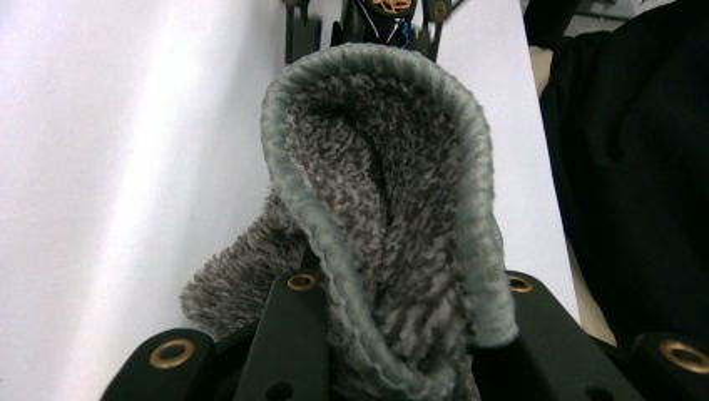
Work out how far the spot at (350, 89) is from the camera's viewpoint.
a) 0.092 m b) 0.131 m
a) 0.092 m
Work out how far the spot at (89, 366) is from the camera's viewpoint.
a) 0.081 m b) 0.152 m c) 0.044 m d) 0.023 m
b) 0.152 m
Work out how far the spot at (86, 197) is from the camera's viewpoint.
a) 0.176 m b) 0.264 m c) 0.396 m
a) 0.176 m
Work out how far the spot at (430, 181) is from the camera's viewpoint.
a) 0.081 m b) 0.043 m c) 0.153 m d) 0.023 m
a) 0.081 m
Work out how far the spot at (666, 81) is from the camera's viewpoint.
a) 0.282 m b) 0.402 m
a) 0.282 m
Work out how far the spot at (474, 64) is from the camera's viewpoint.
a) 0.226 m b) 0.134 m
a) 0.226 m
